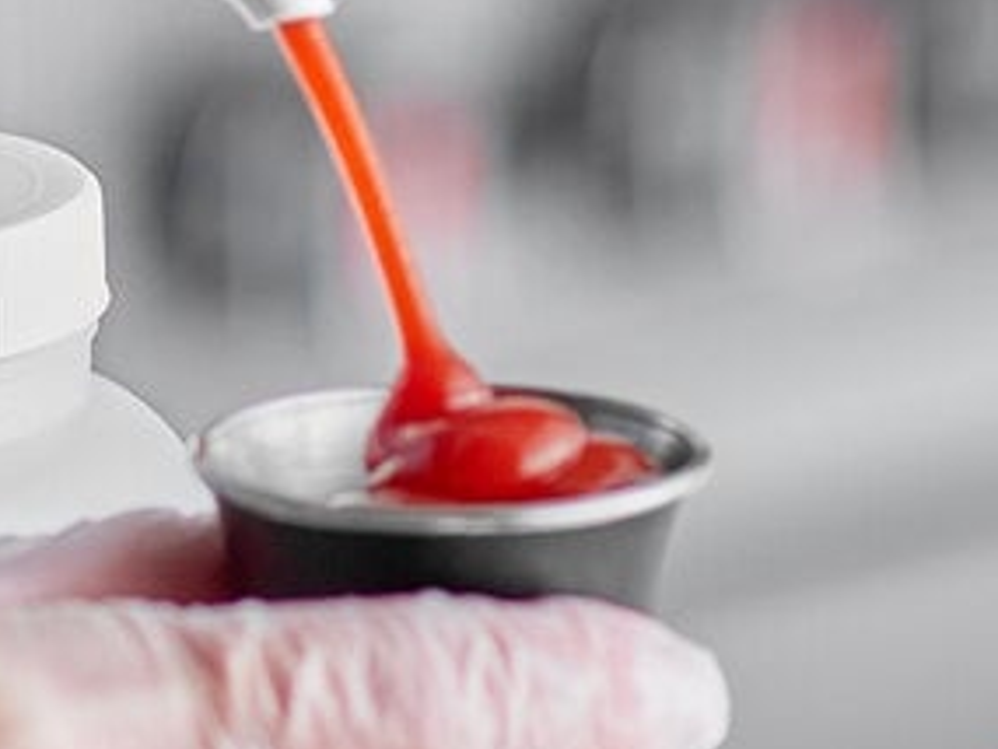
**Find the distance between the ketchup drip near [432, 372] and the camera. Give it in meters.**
It's 0.810 m away.

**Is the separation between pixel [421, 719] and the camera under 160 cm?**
Yes

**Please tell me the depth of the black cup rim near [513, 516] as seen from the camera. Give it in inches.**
30.4 in, roughly.

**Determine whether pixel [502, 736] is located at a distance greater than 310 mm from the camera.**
Yes

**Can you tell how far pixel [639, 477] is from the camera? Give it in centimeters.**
Around 79.0 cm.

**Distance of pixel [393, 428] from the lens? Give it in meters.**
Approximately 0.812 m.

